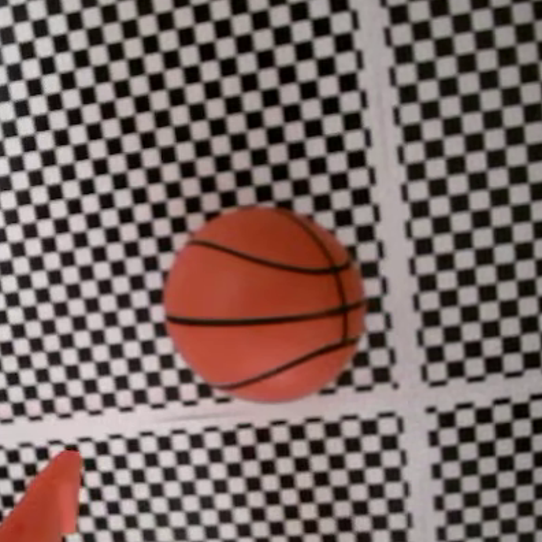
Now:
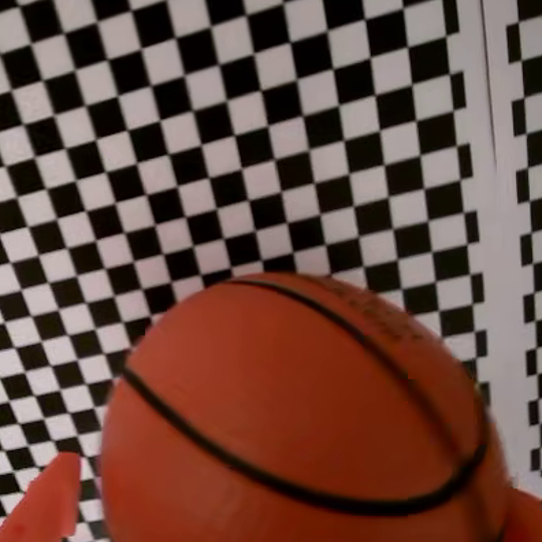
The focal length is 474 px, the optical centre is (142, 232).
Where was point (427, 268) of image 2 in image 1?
[352, 235]
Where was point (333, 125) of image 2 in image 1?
[301, 147]
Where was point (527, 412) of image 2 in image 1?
[418, 340]
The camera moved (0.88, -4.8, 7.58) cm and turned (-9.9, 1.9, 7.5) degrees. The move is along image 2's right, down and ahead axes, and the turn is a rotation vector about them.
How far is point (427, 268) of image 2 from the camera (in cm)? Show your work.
Same point in image 1: (352, 235)
Lens distortion: small
Without the rotation = (352, 235) rotated by (9.9, -1.9, -7.5) degrees = (330, 126)
Shift in y = 126 - 268 = -142 px
Pixels from centre = 126 - 232 = -106 px
Depth = (focal length * move down - pixels from centre * move ahead) / shift = (474 * (-4.8) - (-106) * 7.58) / (-142) = (-2275.2 - (-803.48)) / (-142) = -1471.72 / (-142) = 10.4 cm
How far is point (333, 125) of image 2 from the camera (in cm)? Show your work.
Same point in image 1: (301, 147)
Lens distortion: small
Without the rotation = (301, 147) rotated by (9.9, -1.9, -7.5) degrees = (273, 40)
Shift in y = 40 - 125 = -85 px
Pixels from centre = 40 - 232 = -192 px
Depth = (focal length * move down - pixels from centre * move ahead) / shift = (474 * (-4.8) - (-192) * 7.58) / (-85) = (-2275.2 - (-1455.36)) / (-85) = -819.84 / (-85) = 9.6 cm
